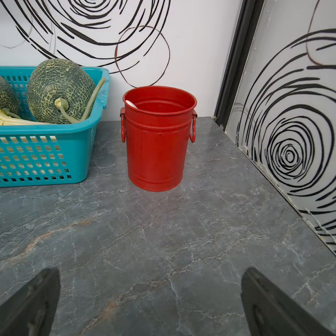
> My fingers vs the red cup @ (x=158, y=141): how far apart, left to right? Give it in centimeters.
right by 0.8
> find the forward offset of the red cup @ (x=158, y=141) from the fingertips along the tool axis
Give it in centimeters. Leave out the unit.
16.4
